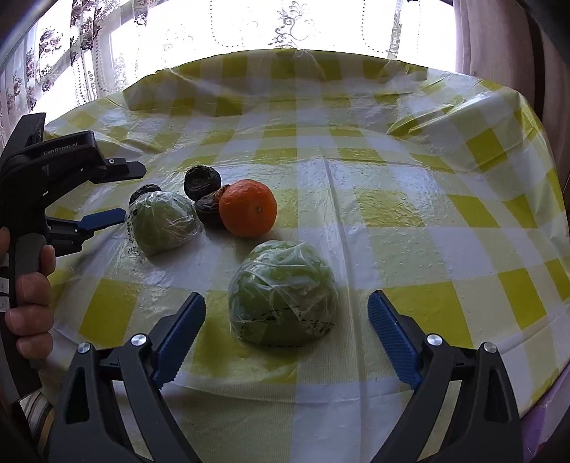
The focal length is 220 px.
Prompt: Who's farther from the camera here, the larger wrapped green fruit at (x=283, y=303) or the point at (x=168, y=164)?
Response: the point at (x=168, y=164)

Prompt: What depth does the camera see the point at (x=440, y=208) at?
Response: 18.0 centimeters

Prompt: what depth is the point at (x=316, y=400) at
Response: 8.3 centimeters

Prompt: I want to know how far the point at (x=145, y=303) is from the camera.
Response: 12.6 centimeters

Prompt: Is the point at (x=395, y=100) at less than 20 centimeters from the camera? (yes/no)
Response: no

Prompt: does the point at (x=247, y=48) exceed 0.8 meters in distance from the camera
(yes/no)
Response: no

